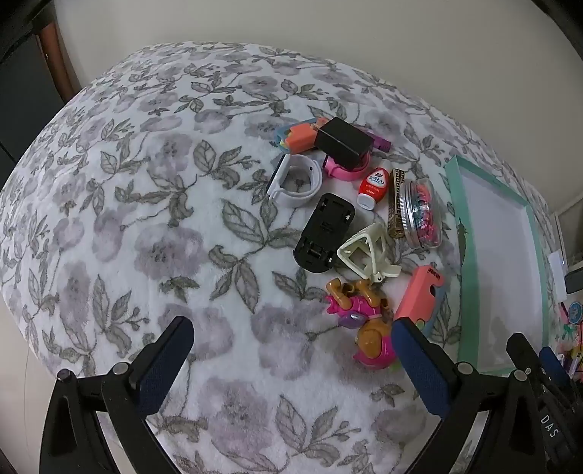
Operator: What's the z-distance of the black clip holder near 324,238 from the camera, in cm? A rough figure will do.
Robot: 19 cm.
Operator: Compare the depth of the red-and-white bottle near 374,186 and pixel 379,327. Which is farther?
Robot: The red-and-white bottle near 374,186.
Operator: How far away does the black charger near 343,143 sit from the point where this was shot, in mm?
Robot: 212 mm.
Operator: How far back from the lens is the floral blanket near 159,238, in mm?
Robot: 198 mm.
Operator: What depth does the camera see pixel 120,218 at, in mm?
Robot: 201 mm.
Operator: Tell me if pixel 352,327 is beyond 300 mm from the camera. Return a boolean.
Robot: False
